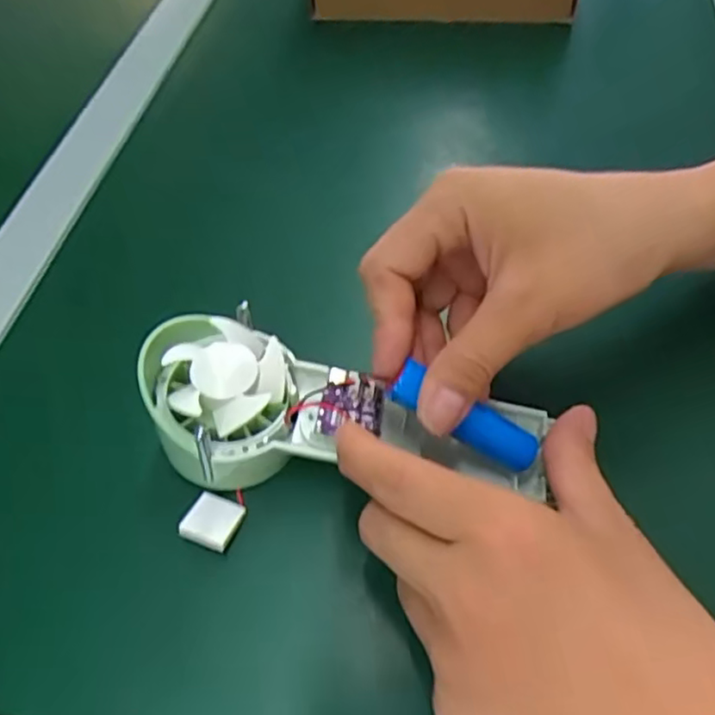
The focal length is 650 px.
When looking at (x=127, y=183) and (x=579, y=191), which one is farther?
(x=127, y=183)

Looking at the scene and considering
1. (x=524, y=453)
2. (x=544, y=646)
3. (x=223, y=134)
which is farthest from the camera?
(x=223, y=134)

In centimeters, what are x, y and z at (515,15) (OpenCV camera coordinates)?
(12.0, -26.0, 49.5)

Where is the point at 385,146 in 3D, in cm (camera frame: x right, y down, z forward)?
(2.4, -18.3, 56.5)

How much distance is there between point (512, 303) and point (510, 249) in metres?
0.020

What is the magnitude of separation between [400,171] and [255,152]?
16.0 centimetres

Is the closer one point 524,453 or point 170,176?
point 524,453

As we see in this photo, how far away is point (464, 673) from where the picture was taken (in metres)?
0.192

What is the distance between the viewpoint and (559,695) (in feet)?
0.598

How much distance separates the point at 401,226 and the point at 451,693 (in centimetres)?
15.7

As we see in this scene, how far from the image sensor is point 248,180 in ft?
1.690

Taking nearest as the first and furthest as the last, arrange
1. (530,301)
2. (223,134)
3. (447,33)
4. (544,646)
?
1. (544,646)
2. (530,301)
3. (223,134)
4. (447,33)

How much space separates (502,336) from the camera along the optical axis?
0.767ft

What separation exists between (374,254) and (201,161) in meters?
0.282

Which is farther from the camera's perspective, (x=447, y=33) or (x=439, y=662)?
(x=447, y=33)

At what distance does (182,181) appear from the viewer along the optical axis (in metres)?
0.489

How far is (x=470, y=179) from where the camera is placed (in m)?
0.242

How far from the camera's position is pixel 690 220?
0.777 feet

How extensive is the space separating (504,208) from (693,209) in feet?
0.226

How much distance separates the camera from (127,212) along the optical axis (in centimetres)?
50.2

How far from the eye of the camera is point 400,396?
0.818 ft

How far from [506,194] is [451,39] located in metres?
0.330

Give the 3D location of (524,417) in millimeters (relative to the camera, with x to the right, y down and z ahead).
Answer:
(73, 26, 284)
